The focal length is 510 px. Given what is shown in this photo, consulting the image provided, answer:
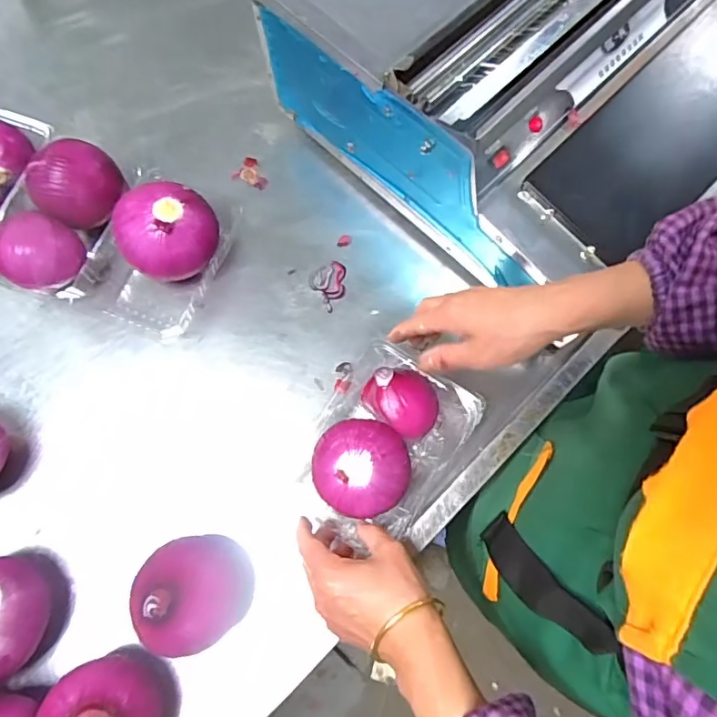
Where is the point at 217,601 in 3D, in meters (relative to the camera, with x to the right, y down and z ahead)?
(-0.121, 0.209, 0.441)

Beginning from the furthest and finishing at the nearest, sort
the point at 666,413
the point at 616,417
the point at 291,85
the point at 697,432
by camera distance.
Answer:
the point at 291,85 → the point at 616,417 → the point at 666,413 → the point at 697,432

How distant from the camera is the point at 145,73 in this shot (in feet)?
2.150

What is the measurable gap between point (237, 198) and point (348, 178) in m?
0.132

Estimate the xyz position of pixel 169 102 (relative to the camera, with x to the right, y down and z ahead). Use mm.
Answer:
(-236, -320, 642)

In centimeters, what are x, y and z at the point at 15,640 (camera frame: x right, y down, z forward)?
(-28.0, 23.0, 42.0)

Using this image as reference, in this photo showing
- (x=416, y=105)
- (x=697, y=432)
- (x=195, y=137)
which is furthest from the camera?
(x=195, y=137)

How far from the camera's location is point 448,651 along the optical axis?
339 millimetres

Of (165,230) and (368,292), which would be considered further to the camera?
(368,292)

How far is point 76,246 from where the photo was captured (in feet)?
1.727

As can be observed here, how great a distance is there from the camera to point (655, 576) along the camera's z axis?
0.186m

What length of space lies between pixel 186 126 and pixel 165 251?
0.216 m

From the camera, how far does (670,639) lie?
0.174 m

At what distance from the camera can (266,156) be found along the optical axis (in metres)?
0.616

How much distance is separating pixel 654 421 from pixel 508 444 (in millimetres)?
170

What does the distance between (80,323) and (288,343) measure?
8.80 inches

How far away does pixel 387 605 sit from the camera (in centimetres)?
35.9

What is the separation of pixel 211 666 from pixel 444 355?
0.379 m

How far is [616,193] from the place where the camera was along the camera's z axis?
1.583 feet

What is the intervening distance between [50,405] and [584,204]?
1.834 ft

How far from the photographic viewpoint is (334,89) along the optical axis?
49.4 cm

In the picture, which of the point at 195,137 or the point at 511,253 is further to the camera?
the point at 195,137
